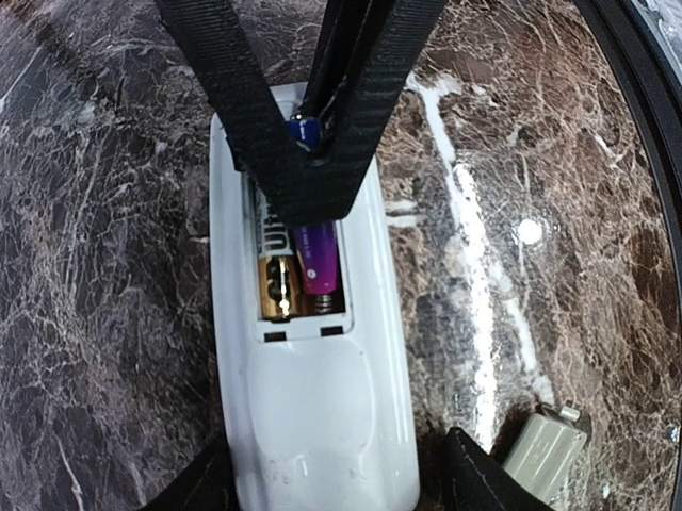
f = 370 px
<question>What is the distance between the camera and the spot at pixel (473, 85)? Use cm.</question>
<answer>12.1 centimeters</answer>
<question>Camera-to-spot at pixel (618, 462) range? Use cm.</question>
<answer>8.8 centimeters</answer>
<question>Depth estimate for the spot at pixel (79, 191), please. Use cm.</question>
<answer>12.1 centimeters</answer>
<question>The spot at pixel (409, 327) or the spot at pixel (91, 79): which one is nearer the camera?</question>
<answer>The spot at pixel (409, 327)</answer>
